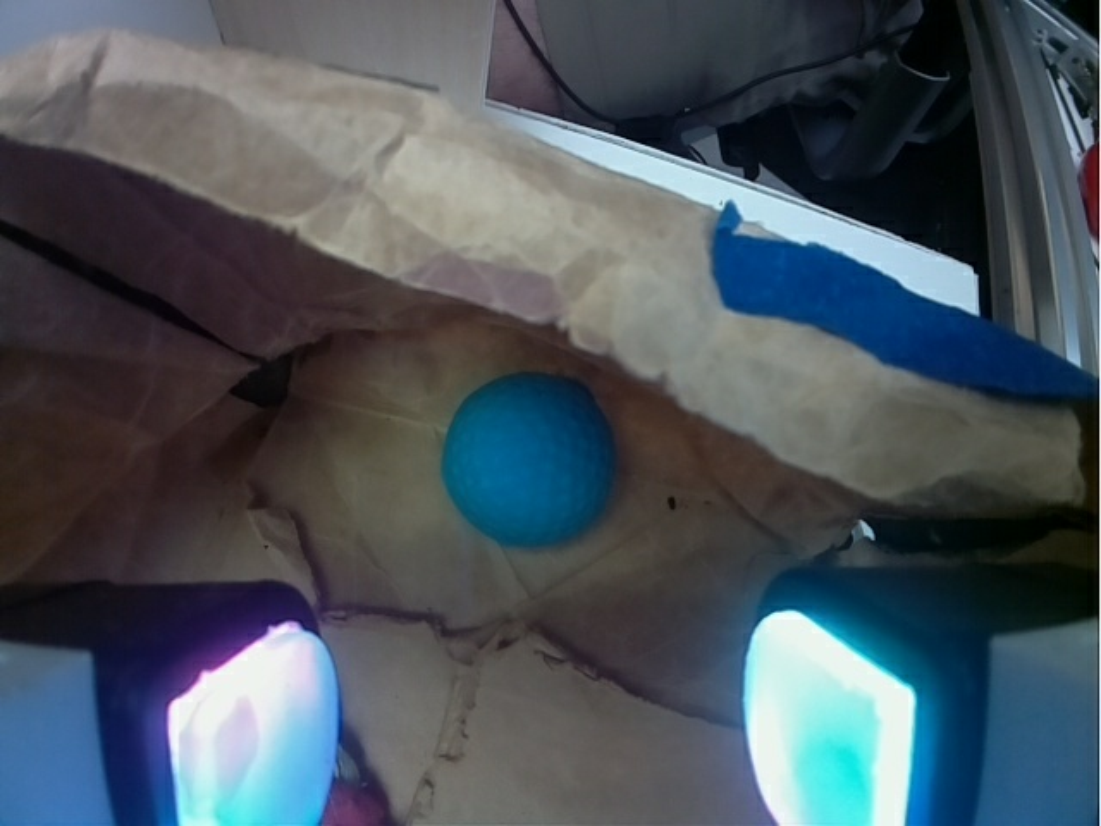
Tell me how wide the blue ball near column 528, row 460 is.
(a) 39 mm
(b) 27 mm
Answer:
a
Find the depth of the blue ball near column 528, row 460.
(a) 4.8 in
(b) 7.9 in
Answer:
a
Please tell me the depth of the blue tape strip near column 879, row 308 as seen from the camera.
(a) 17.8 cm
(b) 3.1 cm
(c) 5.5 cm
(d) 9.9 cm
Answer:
c
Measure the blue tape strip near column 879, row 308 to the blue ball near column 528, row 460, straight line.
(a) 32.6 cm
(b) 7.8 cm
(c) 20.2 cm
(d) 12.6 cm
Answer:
b
